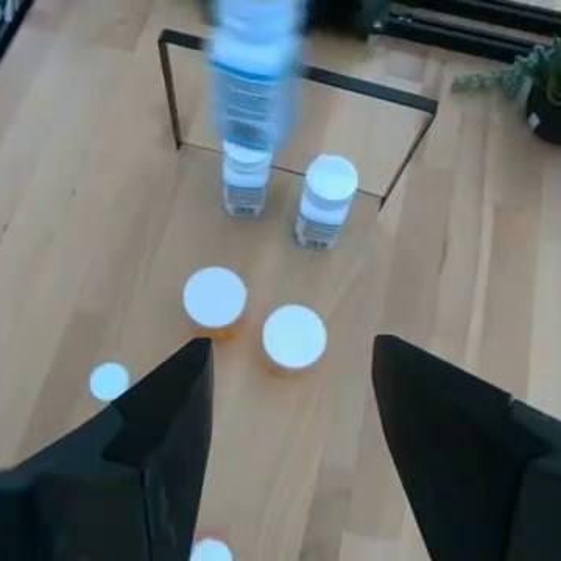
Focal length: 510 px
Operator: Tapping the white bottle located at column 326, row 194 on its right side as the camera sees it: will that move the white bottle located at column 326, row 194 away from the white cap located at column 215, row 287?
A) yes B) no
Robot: B) no
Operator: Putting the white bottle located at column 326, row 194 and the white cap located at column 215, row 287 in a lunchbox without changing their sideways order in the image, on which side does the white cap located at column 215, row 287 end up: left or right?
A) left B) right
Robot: A) left
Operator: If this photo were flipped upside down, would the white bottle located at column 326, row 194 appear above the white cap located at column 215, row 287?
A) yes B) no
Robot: B) no
